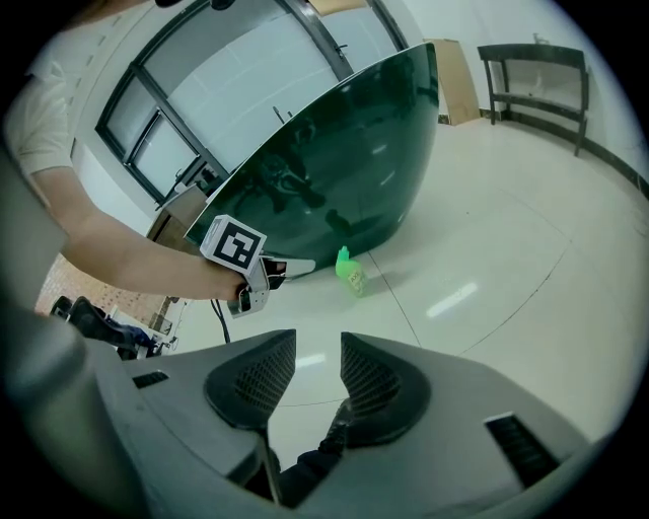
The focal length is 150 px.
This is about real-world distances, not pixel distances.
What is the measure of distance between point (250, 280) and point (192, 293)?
98mm

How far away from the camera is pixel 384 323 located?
450 mm

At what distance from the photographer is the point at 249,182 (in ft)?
1.065

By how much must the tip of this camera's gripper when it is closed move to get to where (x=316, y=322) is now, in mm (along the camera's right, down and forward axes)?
(-13, 201, 468)

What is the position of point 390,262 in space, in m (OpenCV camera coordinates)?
(0.273, 0.014, 0.571)

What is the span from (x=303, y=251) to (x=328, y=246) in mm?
94

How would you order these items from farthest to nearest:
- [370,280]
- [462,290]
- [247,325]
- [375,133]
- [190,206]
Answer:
1. [190,206]
2. [247,325]
3. [370,280]
4. [462,290]
5. [375,133]

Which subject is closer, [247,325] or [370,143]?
[370,143]

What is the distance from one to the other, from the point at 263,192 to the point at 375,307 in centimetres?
49.7

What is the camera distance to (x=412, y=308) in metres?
0.433

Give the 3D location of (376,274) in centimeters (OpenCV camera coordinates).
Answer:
(21.4, 6.1, 57.2)

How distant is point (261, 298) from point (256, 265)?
67mm

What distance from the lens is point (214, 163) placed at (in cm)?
125.5

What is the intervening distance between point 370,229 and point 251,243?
0.431 m

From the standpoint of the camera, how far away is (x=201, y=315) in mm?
1106

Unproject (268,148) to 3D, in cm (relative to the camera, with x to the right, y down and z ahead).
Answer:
(-11.4, -23.3, 27.2)

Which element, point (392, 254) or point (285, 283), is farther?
point (285, 283)

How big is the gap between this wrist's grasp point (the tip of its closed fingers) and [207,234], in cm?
23.5

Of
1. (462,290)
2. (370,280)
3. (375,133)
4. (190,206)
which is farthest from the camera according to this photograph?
(190,206)

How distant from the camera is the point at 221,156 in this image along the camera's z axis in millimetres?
1258

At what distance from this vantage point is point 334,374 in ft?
1.390

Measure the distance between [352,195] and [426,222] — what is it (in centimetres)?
42.1

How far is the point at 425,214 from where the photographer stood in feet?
2.011

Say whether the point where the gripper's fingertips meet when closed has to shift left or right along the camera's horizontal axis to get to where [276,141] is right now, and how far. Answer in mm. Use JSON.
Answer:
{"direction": "left", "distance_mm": 87}

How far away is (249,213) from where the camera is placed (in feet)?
1.281

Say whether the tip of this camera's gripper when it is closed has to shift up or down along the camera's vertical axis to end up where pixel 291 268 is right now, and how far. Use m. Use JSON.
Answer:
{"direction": "up", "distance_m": 0.036}

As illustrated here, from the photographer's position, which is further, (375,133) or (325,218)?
(325,218)
